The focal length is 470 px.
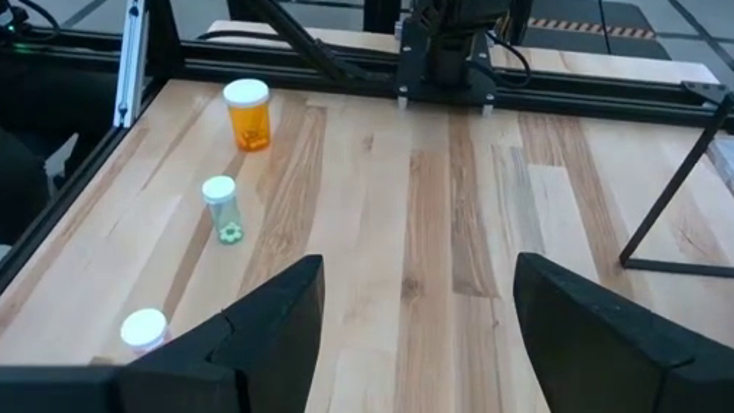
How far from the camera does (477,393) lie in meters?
0.338

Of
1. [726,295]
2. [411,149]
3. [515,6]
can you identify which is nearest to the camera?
[726,295]

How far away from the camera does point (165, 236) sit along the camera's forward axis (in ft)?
1.413

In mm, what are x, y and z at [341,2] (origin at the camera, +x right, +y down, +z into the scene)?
(-134, -1098, 2475)

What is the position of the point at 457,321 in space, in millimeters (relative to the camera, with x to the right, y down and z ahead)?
(73, 93, 379)

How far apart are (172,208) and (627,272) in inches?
16.96

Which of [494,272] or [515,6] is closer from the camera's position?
[494,272]

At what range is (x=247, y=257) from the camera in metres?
0.417

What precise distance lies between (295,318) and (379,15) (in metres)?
0.956

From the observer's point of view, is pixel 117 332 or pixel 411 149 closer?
pixel 117 332

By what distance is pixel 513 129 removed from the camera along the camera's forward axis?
1.859ft

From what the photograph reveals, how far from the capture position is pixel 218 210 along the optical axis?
39.6 cm

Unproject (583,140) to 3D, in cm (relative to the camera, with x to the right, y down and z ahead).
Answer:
(26.2, -8.0, 55.6)

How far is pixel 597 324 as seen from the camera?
2.82 inches

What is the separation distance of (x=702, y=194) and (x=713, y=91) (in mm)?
196

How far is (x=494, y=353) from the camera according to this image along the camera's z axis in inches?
14.21

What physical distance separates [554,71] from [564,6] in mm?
2682

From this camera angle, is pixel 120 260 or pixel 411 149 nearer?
pixel 120 260

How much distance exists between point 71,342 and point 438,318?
28.0 centimetres

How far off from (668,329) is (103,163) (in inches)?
21.29

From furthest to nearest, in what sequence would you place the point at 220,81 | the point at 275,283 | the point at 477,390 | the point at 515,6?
the point at 515,6, the point at 220,81, the point at 477,390, the point at 275,283

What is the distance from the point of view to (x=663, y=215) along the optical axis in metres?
0.472

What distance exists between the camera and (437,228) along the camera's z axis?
0.449 metres
